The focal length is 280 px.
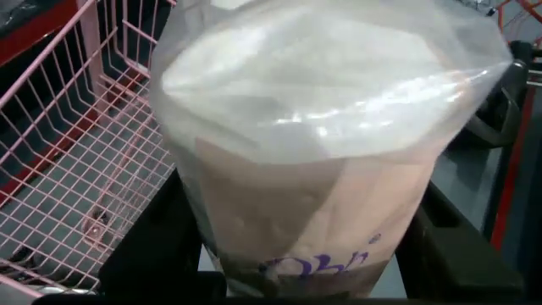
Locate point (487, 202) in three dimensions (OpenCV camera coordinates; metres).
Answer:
(1.305, 0.269, 1.627)

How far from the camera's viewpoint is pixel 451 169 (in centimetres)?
152.8

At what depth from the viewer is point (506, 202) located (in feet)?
5.425

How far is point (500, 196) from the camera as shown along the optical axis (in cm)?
166.7

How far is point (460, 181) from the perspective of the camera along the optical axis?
1.543 m

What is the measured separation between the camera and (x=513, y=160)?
1719mm

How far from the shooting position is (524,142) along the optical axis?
69.36 inches

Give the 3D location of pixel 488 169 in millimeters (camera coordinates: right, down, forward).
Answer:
(1348, 77, 1672)

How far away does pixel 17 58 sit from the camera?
0.636 m

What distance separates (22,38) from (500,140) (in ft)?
6.477

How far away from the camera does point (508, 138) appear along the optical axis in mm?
1483

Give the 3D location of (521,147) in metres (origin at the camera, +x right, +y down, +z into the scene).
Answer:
(1.621, -0.056, 1.749)

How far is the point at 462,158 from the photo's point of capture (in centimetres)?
158.6
